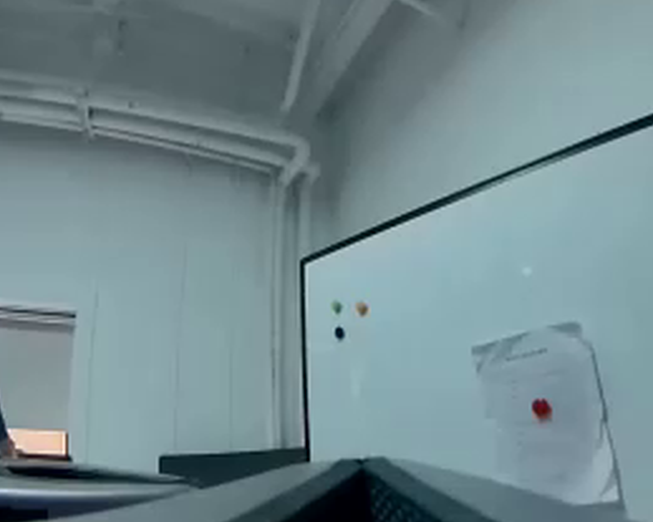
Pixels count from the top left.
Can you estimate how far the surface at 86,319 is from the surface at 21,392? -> About 0.49 metres.
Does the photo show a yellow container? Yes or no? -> No.
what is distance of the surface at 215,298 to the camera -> About 2.09 metres.
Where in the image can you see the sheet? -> 545,412
